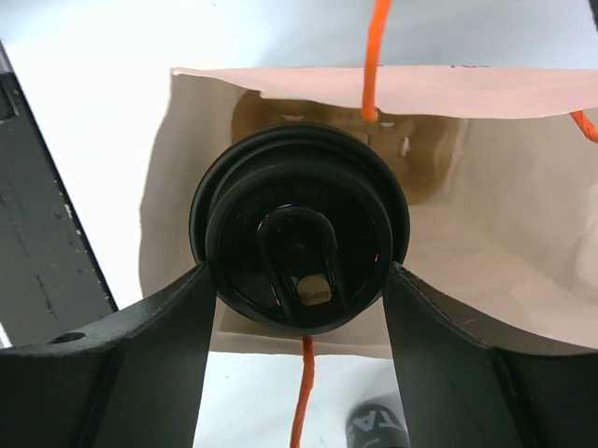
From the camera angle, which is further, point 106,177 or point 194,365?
point 106,177

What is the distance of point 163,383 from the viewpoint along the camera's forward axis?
88mm

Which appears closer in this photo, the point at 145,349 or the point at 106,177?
the point at 145,349

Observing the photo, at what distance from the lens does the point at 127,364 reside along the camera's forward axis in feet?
0.231

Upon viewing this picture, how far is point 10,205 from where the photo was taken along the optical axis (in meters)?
0.385

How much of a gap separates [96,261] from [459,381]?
0.419 meters

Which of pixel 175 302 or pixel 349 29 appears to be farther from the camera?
pixel 349 29

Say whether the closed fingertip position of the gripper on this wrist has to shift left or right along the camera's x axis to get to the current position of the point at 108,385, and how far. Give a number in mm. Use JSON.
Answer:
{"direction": "left", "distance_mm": 33}

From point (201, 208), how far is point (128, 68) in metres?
0.316

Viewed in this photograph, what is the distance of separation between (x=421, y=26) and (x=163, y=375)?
0.420m

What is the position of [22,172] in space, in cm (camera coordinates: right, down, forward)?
(-29.6, -5.7, 38.1)

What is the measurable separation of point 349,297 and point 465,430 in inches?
2.87

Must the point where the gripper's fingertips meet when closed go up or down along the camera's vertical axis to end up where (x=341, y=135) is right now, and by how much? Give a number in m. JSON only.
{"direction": "up", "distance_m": 0.050}

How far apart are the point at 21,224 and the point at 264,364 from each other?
309 millimetres

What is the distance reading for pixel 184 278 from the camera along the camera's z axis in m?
0.120

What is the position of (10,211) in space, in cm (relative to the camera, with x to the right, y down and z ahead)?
(-31.3, -1.6, 38.6)

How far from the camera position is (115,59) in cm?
37.3

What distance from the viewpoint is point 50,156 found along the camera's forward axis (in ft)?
1.257

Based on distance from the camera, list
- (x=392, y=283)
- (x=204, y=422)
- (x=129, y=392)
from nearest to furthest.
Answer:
(x=129, y=392)
(x=392, y=283)
(x=204, y=422)

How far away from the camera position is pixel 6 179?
0.381 meters

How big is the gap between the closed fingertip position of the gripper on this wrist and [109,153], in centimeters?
32.7

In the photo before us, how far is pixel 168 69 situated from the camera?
1.241 feet

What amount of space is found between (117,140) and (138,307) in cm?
34.7

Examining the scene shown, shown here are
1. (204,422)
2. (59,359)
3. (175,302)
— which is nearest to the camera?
(59,359)

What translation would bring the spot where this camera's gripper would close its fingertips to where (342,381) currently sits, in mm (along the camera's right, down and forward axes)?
(48, 170, 289)

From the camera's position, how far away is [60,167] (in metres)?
0.386

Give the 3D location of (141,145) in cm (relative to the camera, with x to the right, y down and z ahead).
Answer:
(-17.2, -8.7, 38.7)
